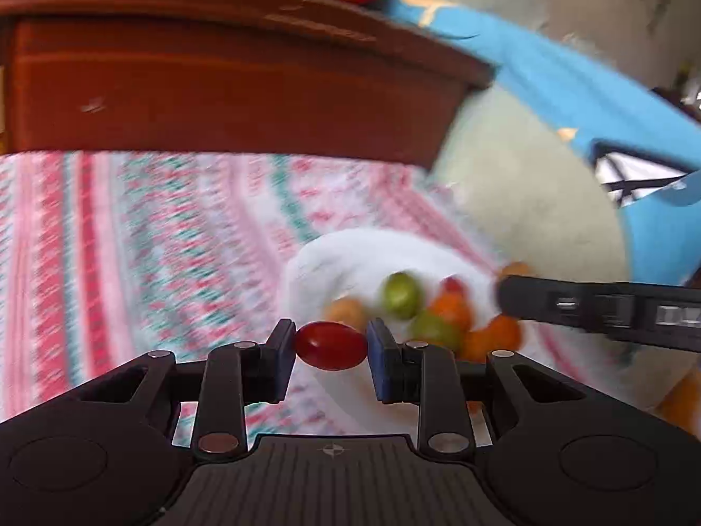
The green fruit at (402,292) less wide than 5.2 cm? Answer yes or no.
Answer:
yes
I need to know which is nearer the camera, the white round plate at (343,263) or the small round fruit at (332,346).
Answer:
Should be the small round fruit.
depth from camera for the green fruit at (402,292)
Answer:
That's 24.6 cm.
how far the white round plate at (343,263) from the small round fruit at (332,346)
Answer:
~14.7 cm
